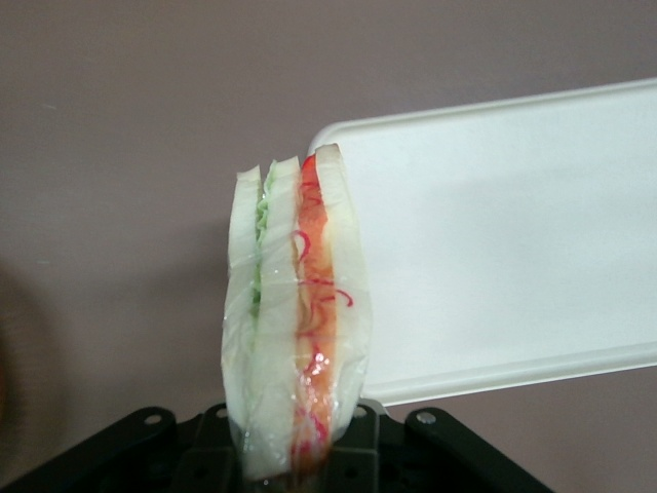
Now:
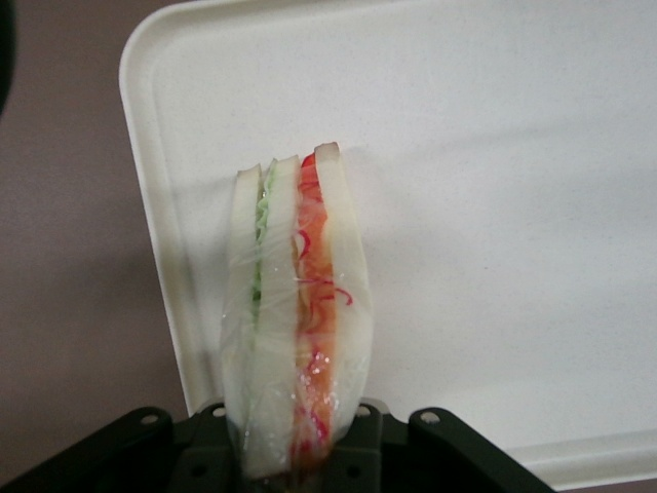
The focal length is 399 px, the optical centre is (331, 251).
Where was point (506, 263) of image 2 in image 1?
[510, 258]
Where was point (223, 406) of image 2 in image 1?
on the gripper
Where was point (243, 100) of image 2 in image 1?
[371, 168]
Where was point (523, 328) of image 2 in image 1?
[519, 294]
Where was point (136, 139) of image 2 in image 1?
hidden
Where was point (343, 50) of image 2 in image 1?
[425, 143]
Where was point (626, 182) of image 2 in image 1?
[574, 214]
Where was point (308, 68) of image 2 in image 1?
[406, 152]
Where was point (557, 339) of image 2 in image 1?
[538, 300]
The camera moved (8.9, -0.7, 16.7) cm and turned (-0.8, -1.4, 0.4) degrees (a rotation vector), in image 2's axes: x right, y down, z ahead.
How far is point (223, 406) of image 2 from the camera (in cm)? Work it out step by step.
Match in image 1: it moves with the camera, so can't triangulate
Depth by eye ~ 12.2 cm
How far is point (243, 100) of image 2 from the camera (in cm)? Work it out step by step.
Match in image 1: (371, 168)
Lens distortion: small
With the camera's turn undone = (371, 168) rotated by (0.8, 1.4, -0.4) degrees = (380, 162)
Shift in x = 380 - 243 = 137 px
Pixels from centre = 380 - 331 = 49 px
Depth = (focal length * move right - pixels from centre * move ahead) / shift = (399 * 8.9 - 49 * 16.7) / 137 = (3551.1 - 818.3) / 137 = 2732.8 / 137 = 19.9 cm
